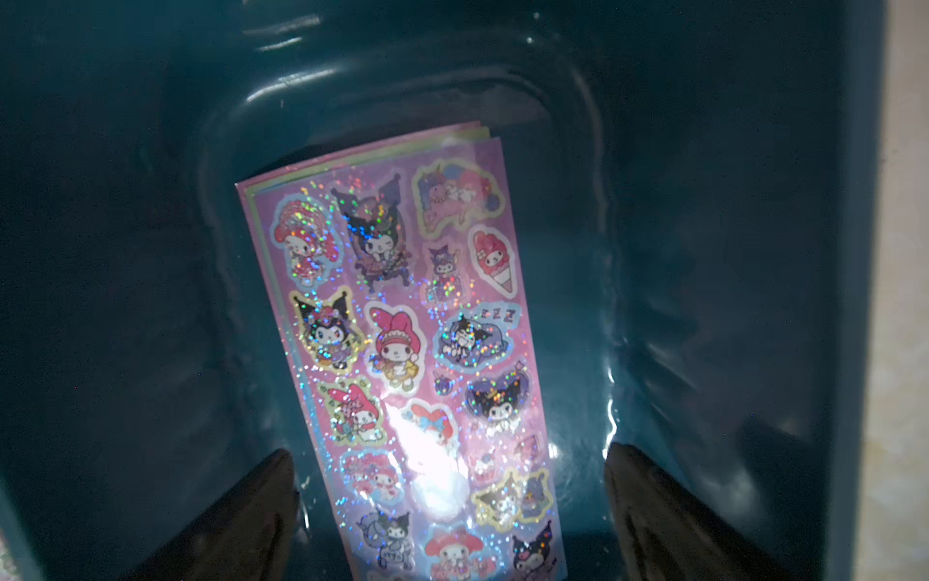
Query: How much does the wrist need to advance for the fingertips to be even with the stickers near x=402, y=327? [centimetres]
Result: 3.9 cm
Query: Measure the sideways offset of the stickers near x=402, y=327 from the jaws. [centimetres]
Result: left: 2.0 cm
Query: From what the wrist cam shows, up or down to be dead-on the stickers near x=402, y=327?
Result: up
